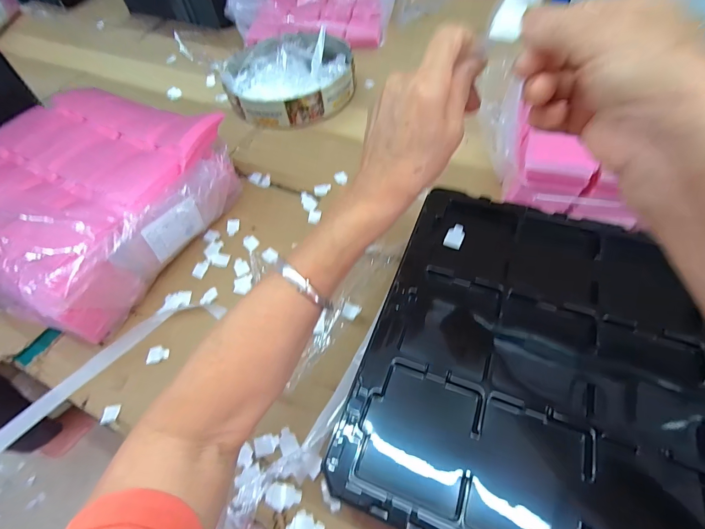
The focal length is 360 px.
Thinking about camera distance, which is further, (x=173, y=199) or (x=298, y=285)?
(x=173, y=199)

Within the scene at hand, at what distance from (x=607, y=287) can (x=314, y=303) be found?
301mm

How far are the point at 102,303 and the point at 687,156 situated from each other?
0.534m

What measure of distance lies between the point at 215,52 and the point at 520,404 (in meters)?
1.062

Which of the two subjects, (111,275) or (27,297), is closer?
(27,297)

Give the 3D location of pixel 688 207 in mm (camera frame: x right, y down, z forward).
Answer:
(160, -27, 171)

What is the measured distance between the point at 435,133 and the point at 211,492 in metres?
0.276

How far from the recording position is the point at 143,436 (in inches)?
8.73

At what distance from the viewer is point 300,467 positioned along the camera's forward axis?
0.358 metres

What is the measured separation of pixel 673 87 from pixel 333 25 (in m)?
0.859

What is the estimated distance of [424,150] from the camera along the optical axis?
0.240 m

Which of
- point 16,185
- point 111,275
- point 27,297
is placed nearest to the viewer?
point 27,297

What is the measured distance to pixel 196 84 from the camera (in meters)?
0.901

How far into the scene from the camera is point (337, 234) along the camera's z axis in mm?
248

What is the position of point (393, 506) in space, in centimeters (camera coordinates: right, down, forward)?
(3.0, 17.3, 25.6)

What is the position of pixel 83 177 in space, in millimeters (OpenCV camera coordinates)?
(-372, -121, 496)

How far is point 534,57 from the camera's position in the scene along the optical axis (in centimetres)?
21.9

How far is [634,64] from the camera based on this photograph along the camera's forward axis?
0.553 ft

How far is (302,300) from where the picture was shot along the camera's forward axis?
0.817 ft

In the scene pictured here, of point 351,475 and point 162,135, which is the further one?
point 162,135

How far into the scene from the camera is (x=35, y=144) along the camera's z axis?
549 mm

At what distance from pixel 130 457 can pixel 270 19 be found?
39.27 inches

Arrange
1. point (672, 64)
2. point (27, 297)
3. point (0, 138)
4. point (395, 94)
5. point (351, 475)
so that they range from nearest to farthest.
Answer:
point (672, 64) < point (395, 94) < point (351, 475) < point (27, 297) < point (0, 138)
